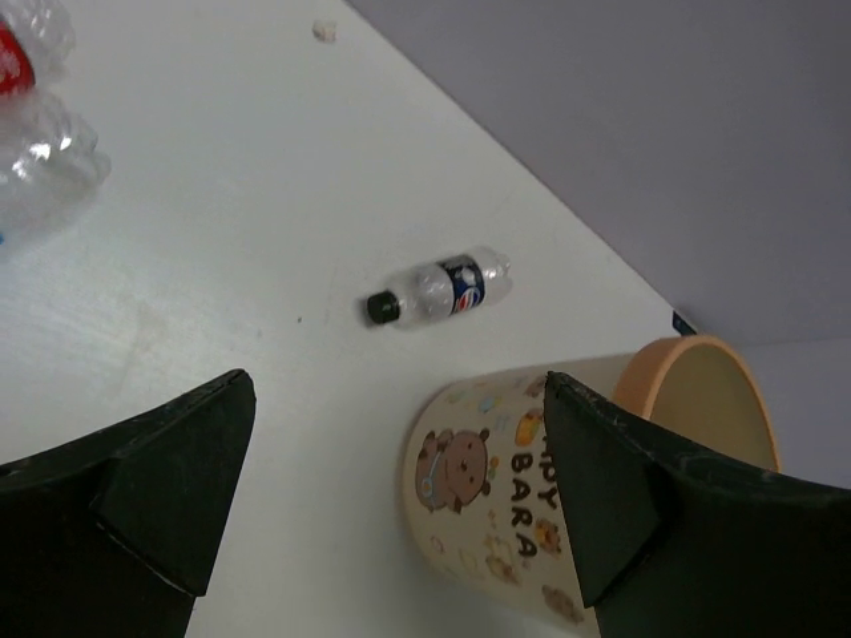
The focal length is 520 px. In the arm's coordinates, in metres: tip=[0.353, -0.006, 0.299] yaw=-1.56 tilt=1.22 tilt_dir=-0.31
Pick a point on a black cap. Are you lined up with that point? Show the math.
Black cap: pixel (383, 309)
Spot straight below the gripper: (142, 414)
Offset right in the image: about 0.182 m
Offset up in the image: about 0.100 m
Image right, in the arm's axes = (cos(yaw), sin(yaw)) = (cos(-1.56), sin(-1.56)) = (0.011, -1.000)
Image up, in the arm's axes = (-sin(yaw), cos(yaw)) = (1.000, 0.011)
Move = offset right * image right + offset up * image up = 0.182 * (0.011, -1.000) + 0.100 * (1.000, 0.011) = (0.102, -0.181) m
New position = tip + move = (0.353, -0.006) + (0.102, -0.181) = (0.455, -0.187) m
Length of the move = sqrt(0.102^2 + (-0.181)^2) = 0.208 m
Lined up (within 0.02 m)? 0.208 >= 0.02, so no
